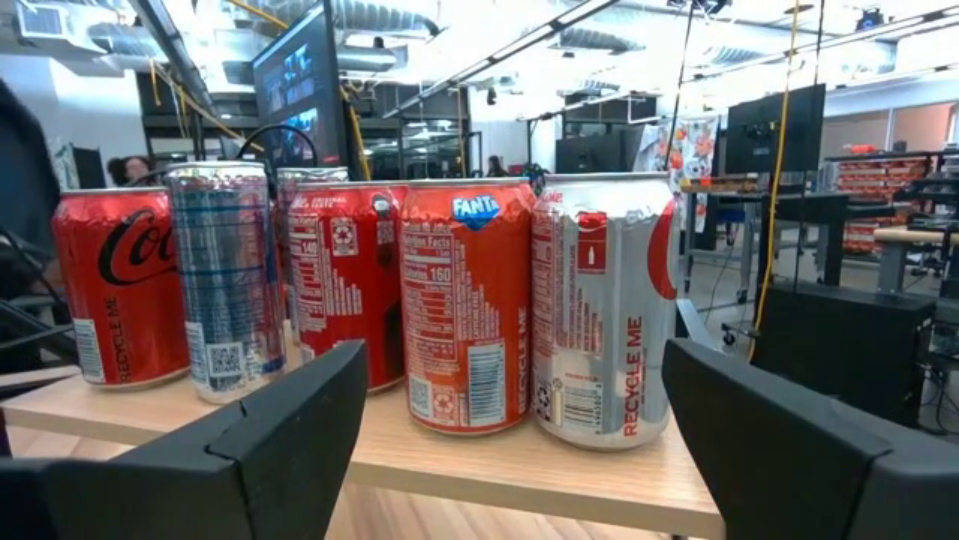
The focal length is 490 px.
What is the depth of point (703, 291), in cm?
419.2
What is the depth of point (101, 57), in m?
4.568
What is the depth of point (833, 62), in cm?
513.9
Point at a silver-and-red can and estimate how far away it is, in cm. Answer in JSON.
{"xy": [609, 314], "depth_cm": 20.3}
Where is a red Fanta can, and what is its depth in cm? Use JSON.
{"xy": [472, 300], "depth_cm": 22.0}
